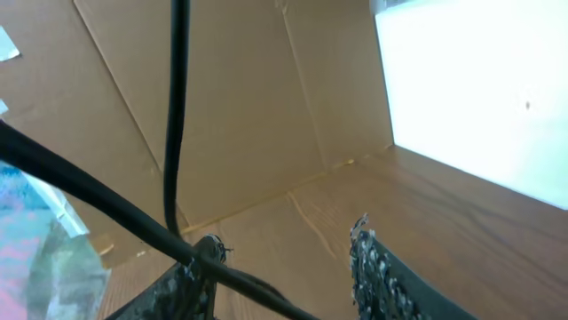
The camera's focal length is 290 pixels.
[request] depth from camera for the spot at pixel x=303, y=104
Use cm. Answer in JSON.
[reply] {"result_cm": 71.1}
[request] depth from camera for the spot at pixel x=493, y=103
Use cm. Answer in JSON.
[reply] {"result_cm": 51.0}
[request] depth from camera for the spot at pixel x=355, y=151
Use cm. Answer in JSON.
[reply] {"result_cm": 80.1}
[request] depth from camera for the spot at pixel x=541, y=214
Use cm. Answer in JSON.
[reply] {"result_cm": 45.9}
[request] depth from camera for the spot at pixel x=121, y=48
Use cm. Answer in JSON.
[reply] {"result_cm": 56.6}
[request] depth from camera for the spot at pixel x=287, y=55
Use cm. Answer in JSON.
[reply] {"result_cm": 66.2}
[request] How far is the spot at pixel x=157, y=116 from me, looking through this camera (cm)? Answer in JSON.
[reply] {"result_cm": 62.3}
[request] Now find how far the spot at pixel x=355, y=151 is from the spot at pixel x=541, y=214. Use cm. Answer in JSON.
[reply] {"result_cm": 41.8}
